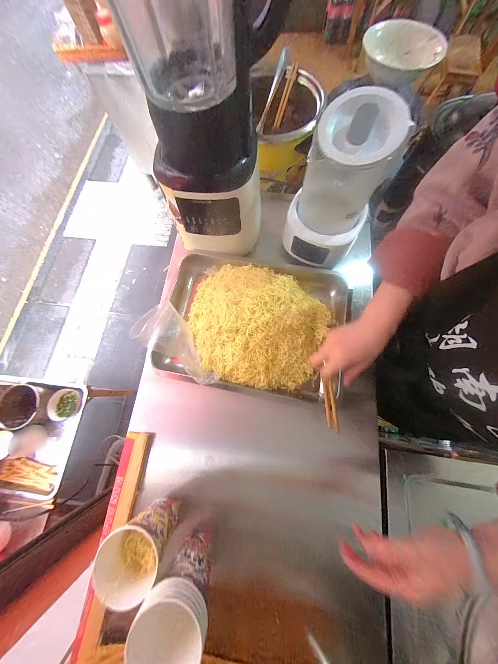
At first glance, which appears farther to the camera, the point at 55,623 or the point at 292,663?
the point at 55,623

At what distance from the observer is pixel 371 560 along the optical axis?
0.255 m

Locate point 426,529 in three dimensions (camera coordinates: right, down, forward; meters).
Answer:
(0.225, 0.251, 0.266)

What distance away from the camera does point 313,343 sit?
1.463 feet

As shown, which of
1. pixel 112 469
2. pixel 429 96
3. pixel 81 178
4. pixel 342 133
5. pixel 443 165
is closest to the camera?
pixel 443 165

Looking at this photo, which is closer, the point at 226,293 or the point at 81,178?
the point at 226,293

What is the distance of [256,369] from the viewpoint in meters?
0.406

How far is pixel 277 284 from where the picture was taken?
0.435 metres

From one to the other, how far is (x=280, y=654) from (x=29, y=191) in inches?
118.82

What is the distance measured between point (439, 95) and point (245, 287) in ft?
6.497

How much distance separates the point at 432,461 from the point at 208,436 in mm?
1821

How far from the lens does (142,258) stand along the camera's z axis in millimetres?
1563

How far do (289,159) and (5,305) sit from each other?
2.255 meters

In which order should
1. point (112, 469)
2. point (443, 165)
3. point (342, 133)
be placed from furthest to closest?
point (112, 469) → point (342, 133) → point (443, 165)

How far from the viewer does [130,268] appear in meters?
1.523

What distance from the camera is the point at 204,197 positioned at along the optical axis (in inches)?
14.06

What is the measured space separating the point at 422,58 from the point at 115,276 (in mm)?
1776

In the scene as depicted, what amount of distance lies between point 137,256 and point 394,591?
184.5 centimetres

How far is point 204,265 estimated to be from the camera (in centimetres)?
50.8

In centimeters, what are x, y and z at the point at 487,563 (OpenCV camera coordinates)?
(25.4, 24.6, 22.3)

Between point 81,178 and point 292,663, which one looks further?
point 81,178

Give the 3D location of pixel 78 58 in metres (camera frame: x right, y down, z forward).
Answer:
(-0.824, -1.319, 1.010)

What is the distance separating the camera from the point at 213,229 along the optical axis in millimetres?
408
